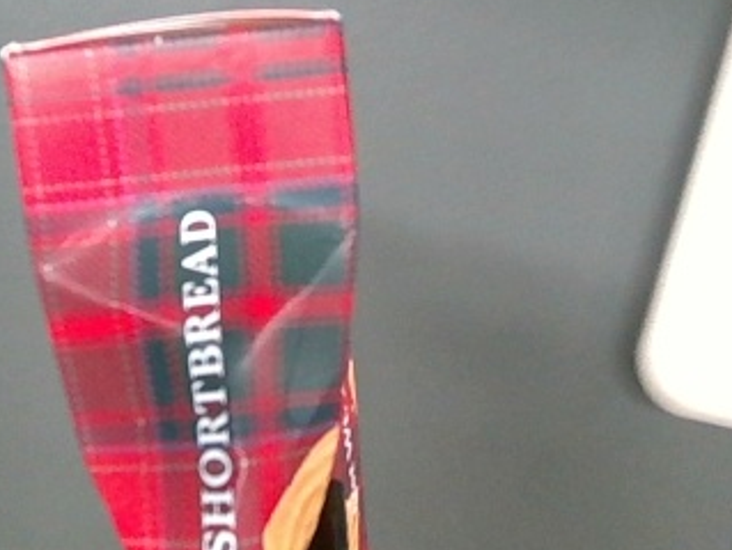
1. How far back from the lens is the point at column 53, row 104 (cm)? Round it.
10 centimetres
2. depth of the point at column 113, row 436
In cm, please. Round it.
10 centimetres
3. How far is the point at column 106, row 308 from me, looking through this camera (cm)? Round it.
10 centimetres
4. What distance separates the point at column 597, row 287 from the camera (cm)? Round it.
49 centimetres
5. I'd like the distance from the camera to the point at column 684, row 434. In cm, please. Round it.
51 centimetres
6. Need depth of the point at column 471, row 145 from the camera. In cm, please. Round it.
47 centimetres
